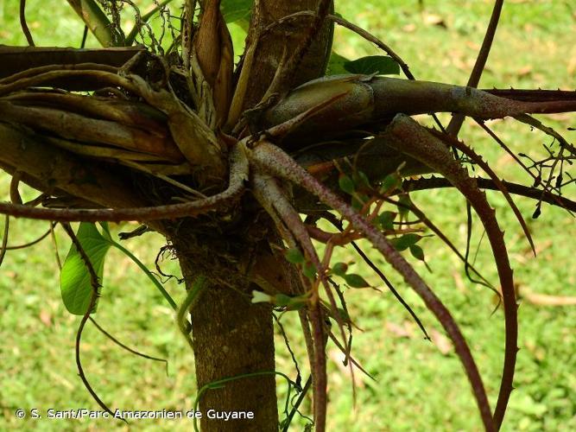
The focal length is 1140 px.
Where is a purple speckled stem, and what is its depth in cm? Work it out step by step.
Position in the image: (477, 197)
Opposite edges: (407, 117), (503, 417)
Size in the image = sqrt((503 - 407)**2 + (417 - 117)**2) = 315 px
Physical size ~ 26.8 cm
Depth = focal length * physical size / size in the image = 1140 * 26.8 / 315 = 97.0 cm
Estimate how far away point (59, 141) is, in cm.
94.0
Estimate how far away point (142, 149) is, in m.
0.948
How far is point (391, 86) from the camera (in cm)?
100.4
